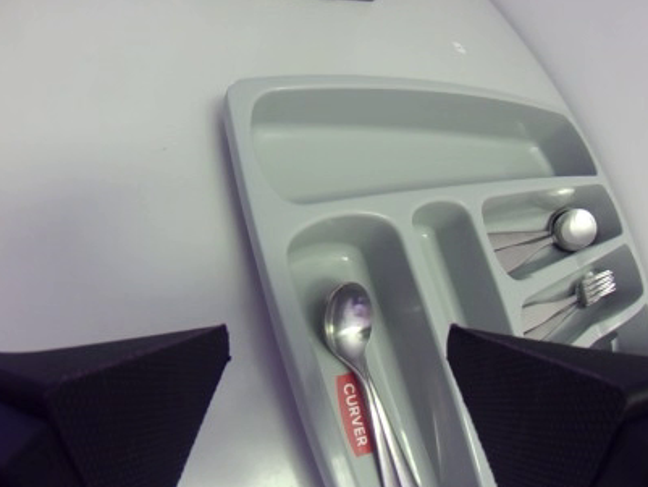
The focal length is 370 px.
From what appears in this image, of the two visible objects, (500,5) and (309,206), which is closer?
(309,206)

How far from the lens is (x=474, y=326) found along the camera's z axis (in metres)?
0.200

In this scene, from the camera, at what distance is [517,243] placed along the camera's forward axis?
26.8 cm

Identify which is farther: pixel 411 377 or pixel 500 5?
pixel 500 5

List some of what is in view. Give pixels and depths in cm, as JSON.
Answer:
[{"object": "organizer", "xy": [264, 211], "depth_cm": 16.2}, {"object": "fork", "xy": [595, 285], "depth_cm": 28.6}, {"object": "spoon", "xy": [356, 317], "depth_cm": 17.7}]

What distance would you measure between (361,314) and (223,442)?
0.299 feet

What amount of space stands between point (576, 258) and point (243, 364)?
0.278 meters

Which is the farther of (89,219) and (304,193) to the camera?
(304,193)

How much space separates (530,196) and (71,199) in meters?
0.295

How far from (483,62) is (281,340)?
43.2cm

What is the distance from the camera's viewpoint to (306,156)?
8.74 inches

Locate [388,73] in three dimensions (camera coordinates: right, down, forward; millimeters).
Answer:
(56, -150, 297)

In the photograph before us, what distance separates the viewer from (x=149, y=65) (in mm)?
204

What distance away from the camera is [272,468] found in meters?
0.149

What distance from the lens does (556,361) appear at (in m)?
0.057

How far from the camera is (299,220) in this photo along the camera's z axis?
165 mm

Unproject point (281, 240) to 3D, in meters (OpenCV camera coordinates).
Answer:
(-0.018, -0.001, 0.159)

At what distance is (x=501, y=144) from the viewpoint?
0.321m
